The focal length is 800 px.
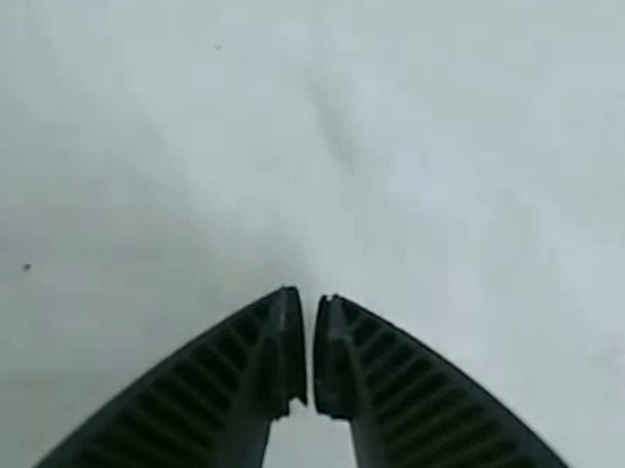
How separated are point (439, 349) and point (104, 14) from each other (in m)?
0.077

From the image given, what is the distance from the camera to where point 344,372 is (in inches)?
4.43

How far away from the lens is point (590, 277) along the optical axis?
0.135 metres

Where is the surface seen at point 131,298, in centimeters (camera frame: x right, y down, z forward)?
(-3.0, 1.0, 13.2)

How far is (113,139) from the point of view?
0.123 metres

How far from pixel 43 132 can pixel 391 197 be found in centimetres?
5.5

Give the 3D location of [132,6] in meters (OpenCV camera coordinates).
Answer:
(-0.026, -0.033, 0.116)

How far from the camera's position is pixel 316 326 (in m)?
0.125

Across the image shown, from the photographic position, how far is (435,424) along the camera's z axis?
9.7 centimetres

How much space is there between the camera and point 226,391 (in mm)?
105

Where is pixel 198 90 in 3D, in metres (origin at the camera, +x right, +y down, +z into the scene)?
(-0.017, -0.022, 0.120)

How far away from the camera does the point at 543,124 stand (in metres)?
0.127

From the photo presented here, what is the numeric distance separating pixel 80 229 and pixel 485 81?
0.068 m

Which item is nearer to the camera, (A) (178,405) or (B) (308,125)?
(A) (178,405)

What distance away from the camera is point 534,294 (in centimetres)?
13.6

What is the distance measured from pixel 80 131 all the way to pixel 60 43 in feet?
0.044

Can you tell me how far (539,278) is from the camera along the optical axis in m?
0.135

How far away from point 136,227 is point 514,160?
0.202ft

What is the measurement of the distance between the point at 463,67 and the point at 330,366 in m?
0.050

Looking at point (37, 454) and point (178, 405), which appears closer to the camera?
point (178, 405)
